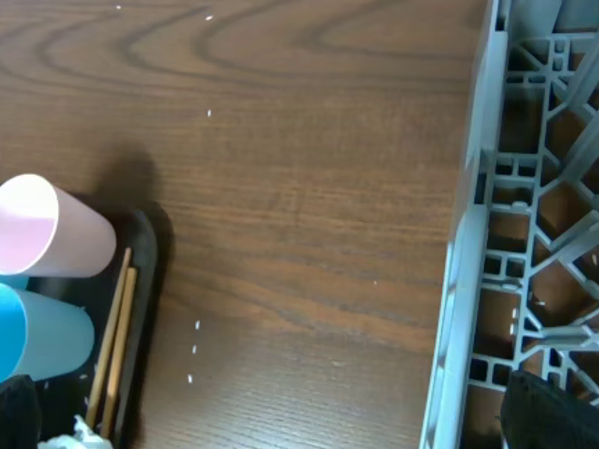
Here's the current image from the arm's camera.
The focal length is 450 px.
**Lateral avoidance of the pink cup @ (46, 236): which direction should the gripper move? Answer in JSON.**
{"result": "right"}

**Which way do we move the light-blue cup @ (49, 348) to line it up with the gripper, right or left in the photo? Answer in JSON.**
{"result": "right"}

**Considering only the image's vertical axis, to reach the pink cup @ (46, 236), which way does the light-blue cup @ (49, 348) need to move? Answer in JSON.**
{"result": "up"}

